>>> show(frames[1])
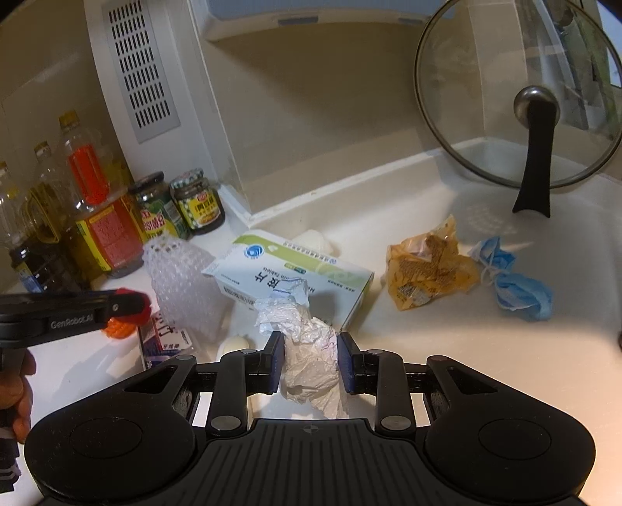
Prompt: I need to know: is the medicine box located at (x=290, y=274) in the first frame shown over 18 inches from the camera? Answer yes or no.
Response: no

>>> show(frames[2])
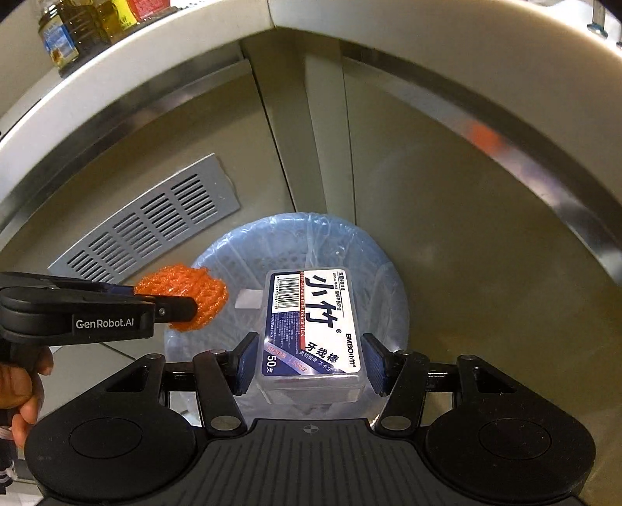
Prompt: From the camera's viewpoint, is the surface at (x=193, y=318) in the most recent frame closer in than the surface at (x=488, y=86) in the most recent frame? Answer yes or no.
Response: no

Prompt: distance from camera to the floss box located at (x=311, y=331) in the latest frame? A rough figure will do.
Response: 5 inches

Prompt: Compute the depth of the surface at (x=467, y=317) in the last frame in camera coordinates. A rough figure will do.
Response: 7 inches

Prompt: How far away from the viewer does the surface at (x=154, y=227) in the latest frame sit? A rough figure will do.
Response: 11 inches

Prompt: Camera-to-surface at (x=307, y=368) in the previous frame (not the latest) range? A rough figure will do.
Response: 5 inches

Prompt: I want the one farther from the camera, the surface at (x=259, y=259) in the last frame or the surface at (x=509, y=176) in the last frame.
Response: the surface at (x=259, y=259) in the last frame

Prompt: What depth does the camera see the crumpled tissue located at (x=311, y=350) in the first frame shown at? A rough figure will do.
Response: 5 inches

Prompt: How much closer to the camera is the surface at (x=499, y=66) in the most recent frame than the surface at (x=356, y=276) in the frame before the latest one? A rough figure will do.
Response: 7 inches

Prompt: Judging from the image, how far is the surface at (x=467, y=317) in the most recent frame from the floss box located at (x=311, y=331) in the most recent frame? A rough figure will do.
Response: 5 inches

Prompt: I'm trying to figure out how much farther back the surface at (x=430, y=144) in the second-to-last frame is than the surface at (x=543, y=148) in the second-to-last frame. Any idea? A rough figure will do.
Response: 6 inches

